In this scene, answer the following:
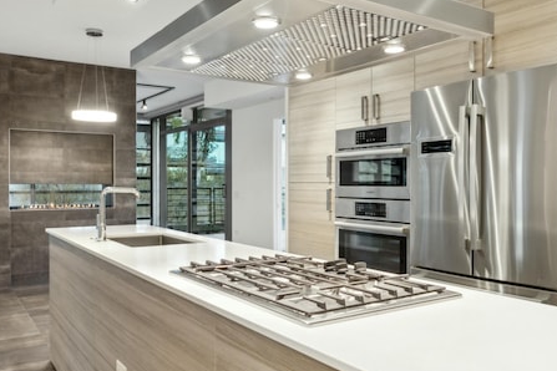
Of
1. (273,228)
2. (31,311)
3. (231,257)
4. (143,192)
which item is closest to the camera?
(231,257)

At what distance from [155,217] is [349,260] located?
289 inches

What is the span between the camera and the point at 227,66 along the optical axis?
226 centimetres

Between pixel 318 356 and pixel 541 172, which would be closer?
pixel 318 356

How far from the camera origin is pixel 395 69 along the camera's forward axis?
139 inches

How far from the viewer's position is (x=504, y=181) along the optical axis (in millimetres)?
2762

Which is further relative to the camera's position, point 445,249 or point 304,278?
point 445,249

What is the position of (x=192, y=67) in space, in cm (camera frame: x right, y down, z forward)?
(-39, -53, 226)

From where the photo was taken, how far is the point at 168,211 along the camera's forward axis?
974 cm

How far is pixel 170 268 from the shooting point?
1991 mm

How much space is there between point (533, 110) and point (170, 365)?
2.19 metres

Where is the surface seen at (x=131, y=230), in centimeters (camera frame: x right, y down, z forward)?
(-104, 32, 351)

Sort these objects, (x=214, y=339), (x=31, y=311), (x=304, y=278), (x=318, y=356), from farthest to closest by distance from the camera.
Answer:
(x=31, y=311) > (x=304, y=278) > (x=214, y=339) > (x=318, y=356)

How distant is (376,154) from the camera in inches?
142

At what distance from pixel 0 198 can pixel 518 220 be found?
563 centimetres

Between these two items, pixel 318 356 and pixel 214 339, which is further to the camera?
pixel 214 339

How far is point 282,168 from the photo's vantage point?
7026mm

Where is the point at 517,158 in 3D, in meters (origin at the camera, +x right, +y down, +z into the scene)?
(1.27, -0.14, 2.70)

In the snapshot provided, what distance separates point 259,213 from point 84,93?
2.86 metres

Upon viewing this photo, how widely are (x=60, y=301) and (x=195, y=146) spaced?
600 cm

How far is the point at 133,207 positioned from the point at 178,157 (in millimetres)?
2826

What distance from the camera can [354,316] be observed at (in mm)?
1266

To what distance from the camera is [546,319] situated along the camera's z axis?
1.29m
